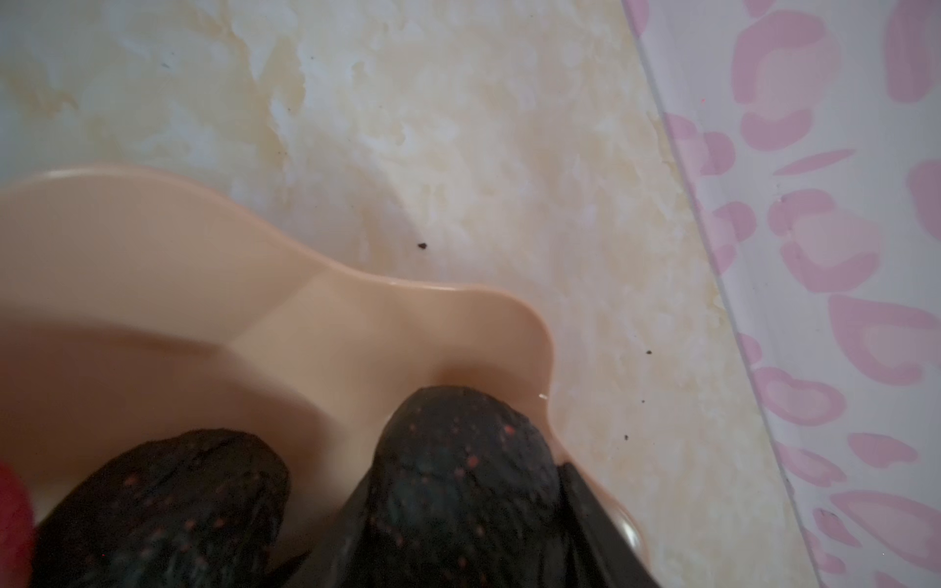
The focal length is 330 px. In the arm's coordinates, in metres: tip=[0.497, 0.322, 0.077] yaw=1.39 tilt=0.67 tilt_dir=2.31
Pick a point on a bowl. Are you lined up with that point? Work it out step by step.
Bowl: at (178, 321)
Spot straight below the gripper: (463, 482)
Offset right in the picture ≈ -0.070 m
Offset up in the picture ≈ 0.043 m
Picture right, in the arm's axes = (cos(yaw), sin(yaw)) = (cos(1.39), sin(1.39)) = (0.180, 0.984)
Picture up, in the arm's axes = (-sin(yaw), cos(yaw)) = (-0.984, 0.180)
Move = offset right × picture right + offset up × picture up = -0.070 × (0.180, 0.984) + 0.043 × (-0.984, 0.180) = (-0.055, -0.061) m
New position = tip + move = (0.497, 0.322) + (-0.055, -0.061) = (0.442, 0.261) m
Distance to move = √((-0.055)² + (-0.061)²) = 0.082 m
Lined up (within 0.02 m)? 0.082 ≥ 0.02, so no
